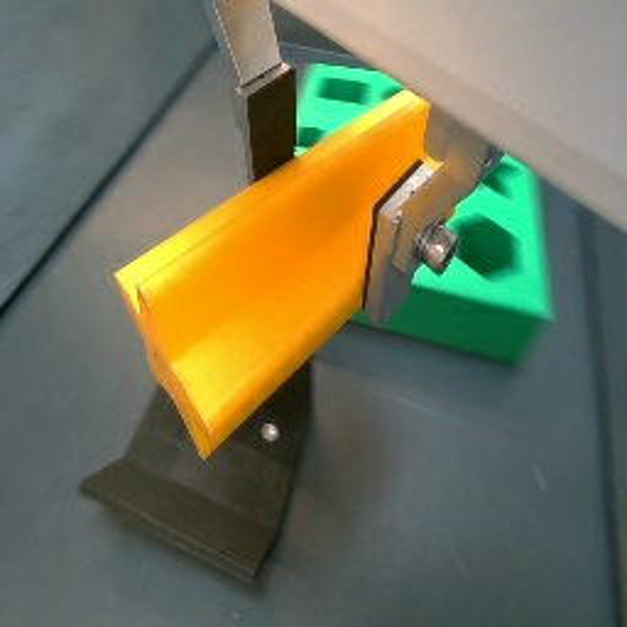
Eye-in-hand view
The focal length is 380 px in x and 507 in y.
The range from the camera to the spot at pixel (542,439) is 280 millimeters.
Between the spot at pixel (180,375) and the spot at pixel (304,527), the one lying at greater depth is the spot at pixel (304,527).
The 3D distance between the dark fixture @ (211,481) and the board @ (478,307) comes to 215 millimeters.
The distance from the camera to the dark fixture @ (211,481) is 265 millimeters.
